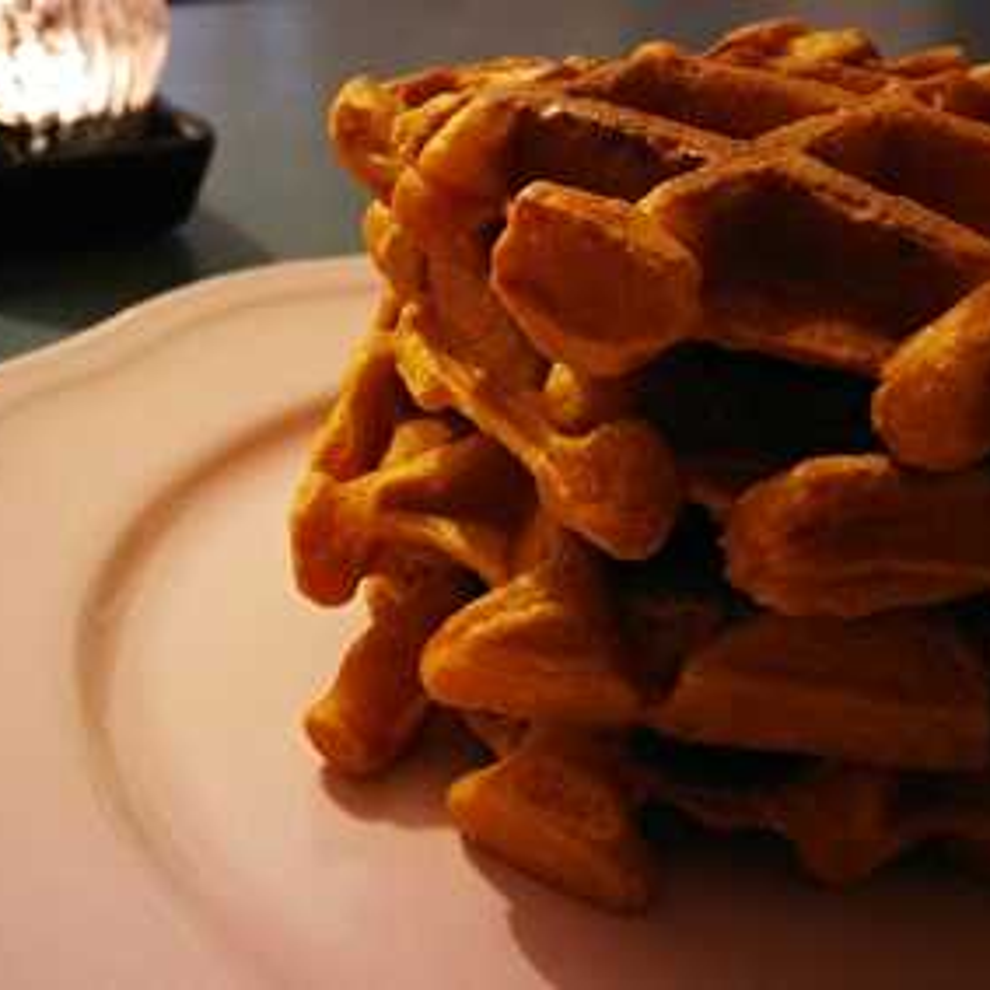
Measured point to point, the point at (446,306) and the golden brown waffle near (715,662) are 6.0 cm apart.
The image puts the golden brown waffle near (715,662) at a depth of 28.8 cm.
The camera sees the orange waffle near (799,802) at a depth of 29.7 cm.
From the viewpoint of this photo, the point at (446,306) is 32.0 cm away.
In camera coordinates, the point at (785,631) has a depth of 28.8 cm.
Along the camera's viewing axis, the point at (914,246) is 28.4 cm out.
